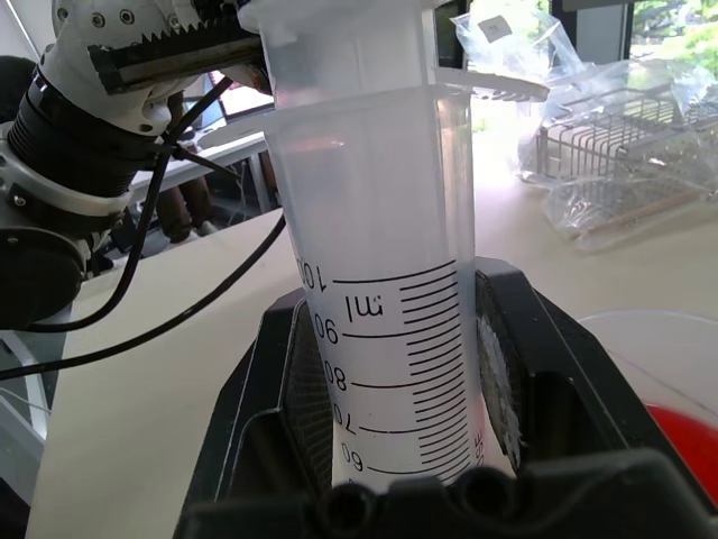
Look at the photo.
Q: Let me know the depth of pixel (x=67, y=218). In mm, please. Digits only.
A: 220
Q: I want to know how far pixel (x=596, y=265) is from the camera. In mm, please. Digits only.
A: 374
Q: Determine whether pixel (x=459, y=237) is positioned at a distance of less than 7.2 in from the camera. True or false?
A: true
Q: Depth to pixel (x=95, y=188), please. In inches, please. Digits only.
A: 8.5
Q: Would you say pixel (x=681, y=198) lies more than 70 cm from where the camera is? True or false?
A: false
